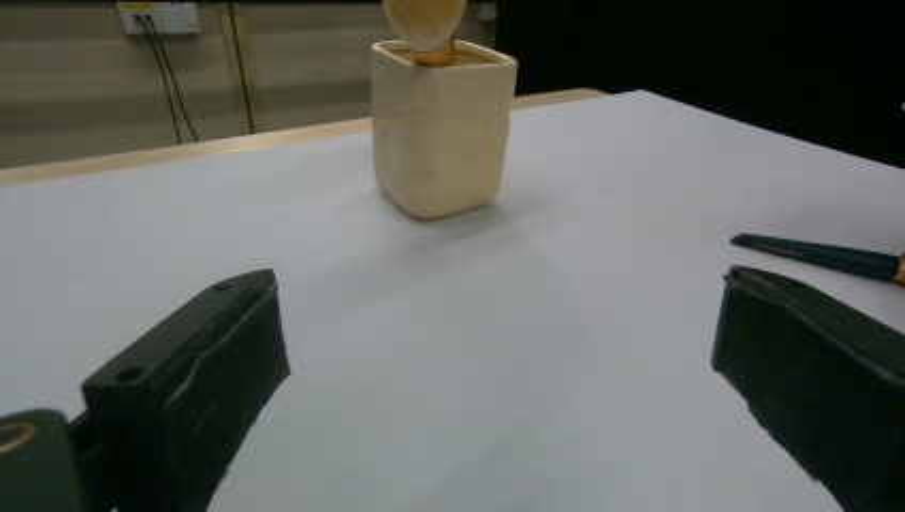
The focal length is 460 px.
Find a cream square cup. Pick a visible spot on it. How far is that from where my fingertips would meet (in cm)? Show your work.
Where the fingertips would meet: at (492, 286), depth ≈ 11.4 cm
Cream square cup: at (438, 105), depth ≈ 28.5 cm
Ahead = object depth - fingertip depth = 28.5 - 11.4 = 17.1 cm
Right of the fingertips ≈ -1.9 cm
Down from the fingertips ≈ -10.0 cm
Straight-line distance = sqrt(ahead^2 + right^2 + down^2) = sqrt(17.1^2 + (-1.9)^2 + (-10.0)^2) = 19.9 cm
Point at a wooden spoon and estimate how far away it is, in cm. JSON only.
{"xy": [419, 30], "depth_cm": 24.0}
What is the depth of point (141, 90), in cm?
119.8
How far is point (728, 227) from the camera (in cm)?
36.6
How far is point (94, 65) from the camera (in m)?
1.116
